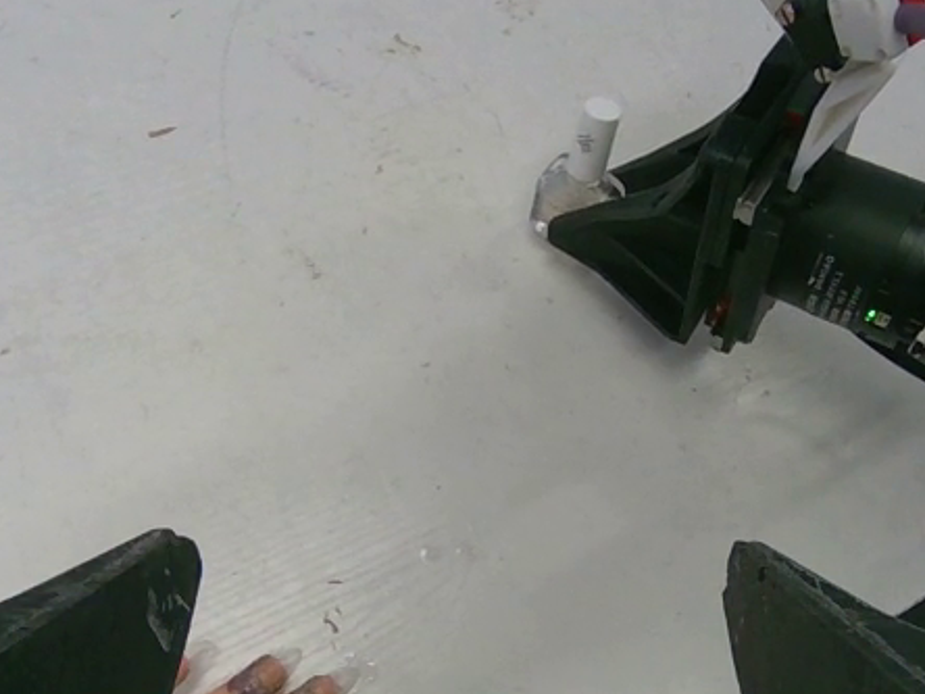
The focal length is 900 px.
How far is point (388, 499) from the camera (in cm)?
37.1
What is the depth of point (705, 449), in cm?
39.9
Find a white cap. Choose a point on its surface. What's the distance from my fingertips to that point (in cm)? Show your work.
Where the fingertips would meet: pixel (455, 555), depth ≈ 14.9 cm
White cap: pixel (586, 161), depth ≈ 36.8 cm
Forward = object depth - fingertip depth = 36.8 - 14.9 = 21.9 cm
Right of the fingertips ≈ 4.6 cm
Down from the fingertips ≈ -13.6 cm
Straight-line distance = √(forward² + right² + down²) = √(21.9² + 4.6² + (-13.6)²) = 26.2 cm
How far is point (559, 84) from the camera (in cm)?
45.3
